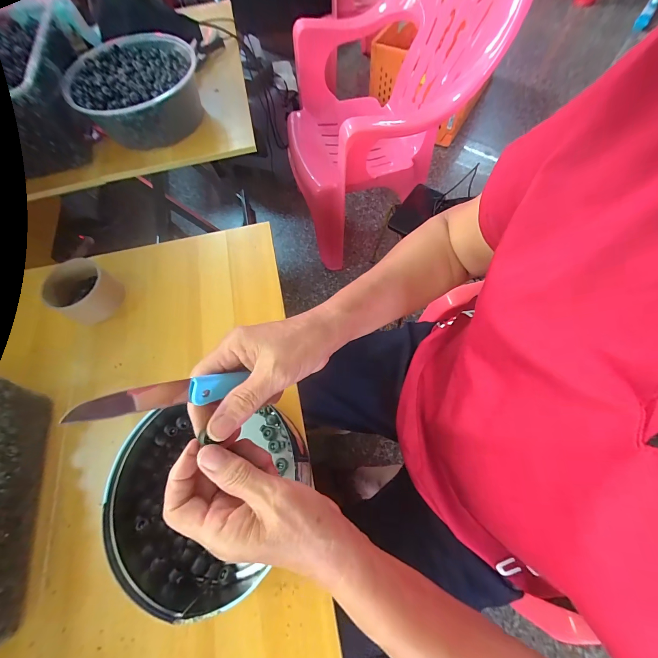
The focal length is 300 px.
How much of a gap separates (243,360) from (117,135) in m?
0.603

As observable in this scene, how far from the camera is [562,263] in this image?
0.184m

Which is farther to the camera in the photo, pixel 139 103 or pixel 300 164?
pixel 300 164

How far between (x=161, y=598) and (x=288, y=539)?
0.637 feet

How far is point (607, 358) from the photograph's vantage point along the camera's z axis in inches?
6.43

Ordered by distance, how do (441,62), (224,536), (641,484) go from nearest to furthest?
(641,484), (224,536), (441,62)

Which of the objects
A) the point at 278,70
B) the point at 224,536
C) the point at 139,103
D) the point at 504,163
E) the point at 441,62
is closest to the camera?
the point at 224,536

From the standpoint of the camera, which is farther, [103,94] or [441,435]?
[103,94]

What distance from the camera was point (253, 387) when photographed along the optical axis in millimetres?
226

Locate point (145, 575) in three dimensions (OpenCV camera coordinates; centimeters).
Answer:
(-17.6, 23.6, 29.2)

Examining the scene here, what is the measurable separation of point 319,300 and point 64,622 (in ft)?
2.825

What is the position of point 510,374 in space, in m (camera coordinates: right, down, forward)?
(0.131, 0.033, 0.220)

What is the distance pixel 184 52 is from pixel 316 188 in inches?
14.83

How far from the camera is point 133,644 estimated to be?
299mm

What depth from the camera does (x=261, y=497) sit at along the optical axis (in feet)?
0.669

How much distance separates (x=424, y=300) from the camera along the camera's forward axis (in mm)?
369

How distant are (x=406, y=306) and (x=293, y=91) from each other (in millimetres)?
1146

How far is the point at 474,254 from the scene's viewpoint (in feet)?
1.063

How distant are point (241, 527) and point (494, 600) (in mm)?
380

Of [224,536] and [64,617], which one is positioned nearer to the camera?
[224,536]

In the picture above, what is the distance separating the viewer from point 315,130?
951 mm

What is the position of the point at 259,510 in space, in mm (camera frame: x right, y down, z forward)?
(-47, 121, 204)

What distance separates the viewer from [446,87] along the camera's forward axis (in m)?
0.694
